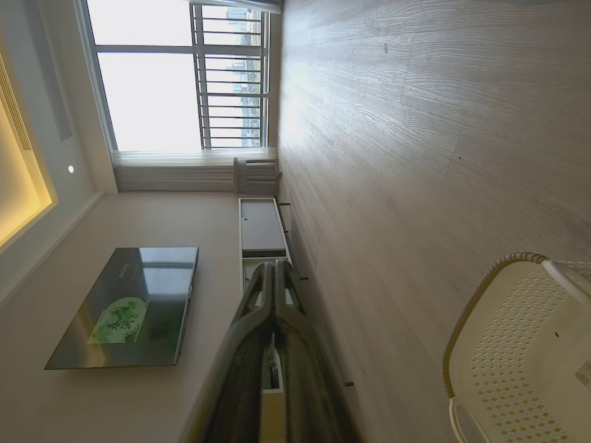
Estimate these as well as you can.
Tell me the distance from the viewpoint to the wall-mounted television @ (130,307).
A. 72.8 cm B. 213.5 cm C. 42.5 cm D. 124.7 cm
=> B
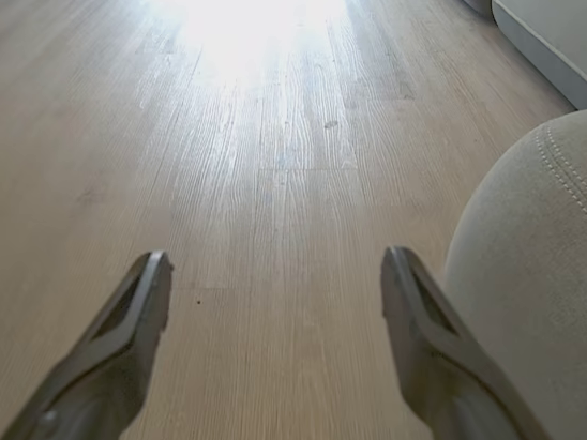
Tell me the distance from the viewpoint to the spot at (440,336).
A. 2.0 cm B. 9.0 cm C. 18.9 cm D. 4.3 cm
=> B
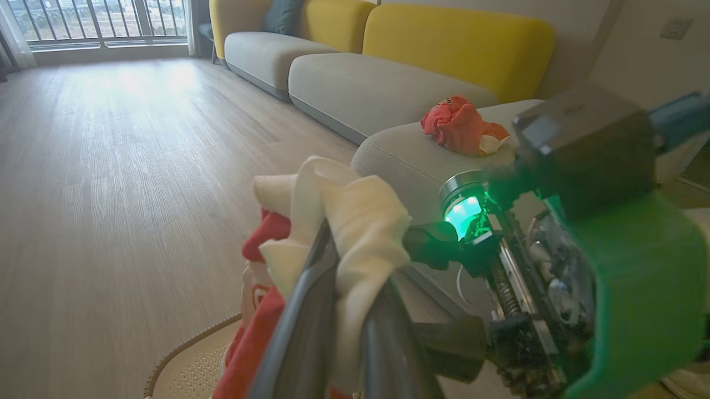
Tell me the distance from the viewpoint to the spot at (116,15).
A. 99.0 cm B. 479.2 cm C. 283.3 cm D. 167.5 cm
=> C
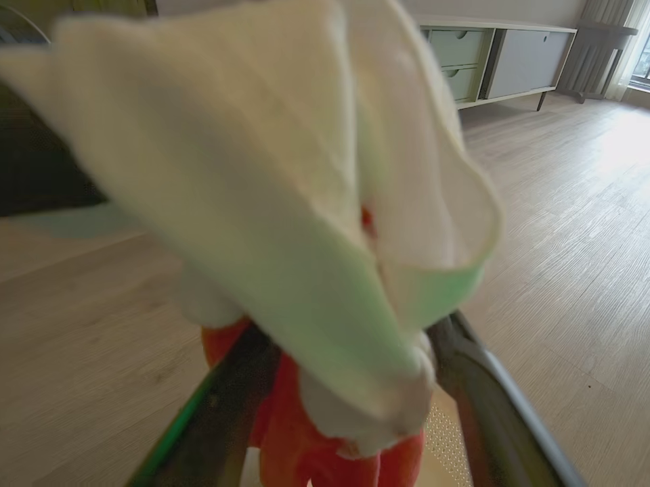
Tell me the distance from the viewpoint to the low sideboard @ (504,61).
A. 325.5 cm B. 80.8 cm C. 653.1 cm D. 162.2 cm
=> D
